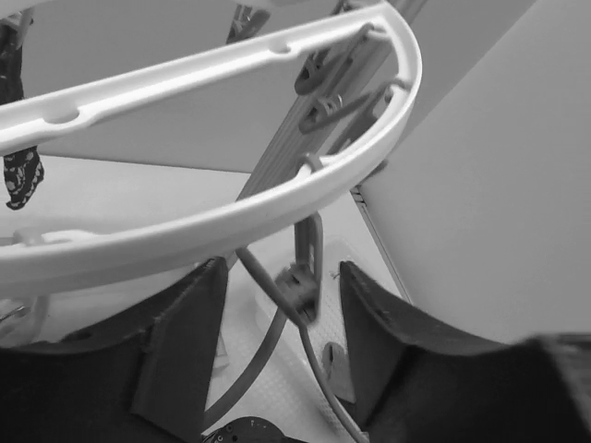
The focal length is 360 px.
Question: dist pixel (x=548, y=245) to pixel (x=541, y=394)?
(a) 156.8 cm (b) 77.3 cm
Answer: b

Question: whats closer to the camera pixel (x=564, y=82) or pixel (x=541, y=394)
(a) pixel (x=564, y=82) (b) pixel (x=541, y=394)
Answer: b

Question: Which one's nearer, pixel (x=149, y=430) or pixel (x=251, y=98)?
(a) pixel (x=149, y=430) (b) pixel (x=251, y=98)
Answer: a

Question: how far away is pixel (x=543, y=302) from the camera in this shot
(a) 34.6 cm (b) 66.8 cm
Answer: b

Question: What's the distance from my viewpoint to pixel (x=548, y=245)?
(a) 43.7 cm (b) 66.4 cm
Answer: b

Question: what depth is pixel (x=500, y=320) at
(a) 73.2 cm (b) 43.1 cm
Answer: a

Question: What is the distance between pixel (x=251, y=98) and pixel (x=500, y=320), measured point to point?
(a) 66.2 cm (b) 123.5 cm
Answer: a

